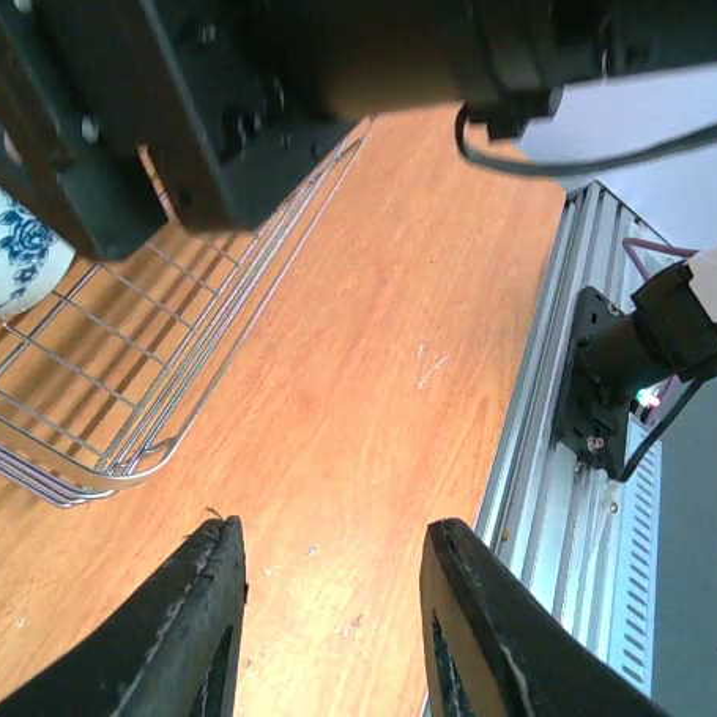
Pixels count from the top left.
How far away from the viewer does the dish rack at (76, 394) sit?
32.2 cm
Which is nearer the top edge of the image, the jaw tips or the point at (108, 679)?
The jaw tips
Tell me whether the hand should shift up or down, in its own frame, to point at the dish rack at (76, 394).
Down
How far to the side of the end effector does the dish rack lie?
Left: 13.6 cm
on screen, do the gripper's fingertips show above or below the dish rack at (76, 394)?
Below
